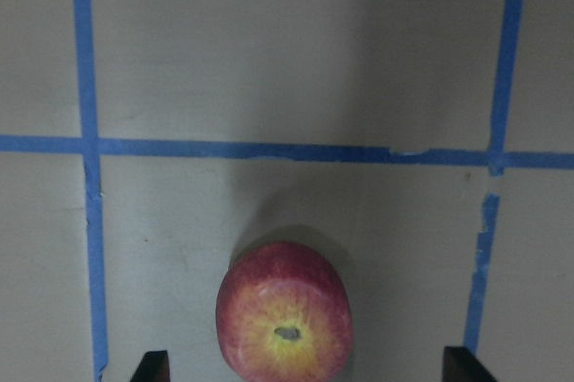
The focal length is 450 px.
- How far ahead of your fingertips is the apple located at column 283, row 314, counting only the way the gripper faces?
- Around 59 millimetres
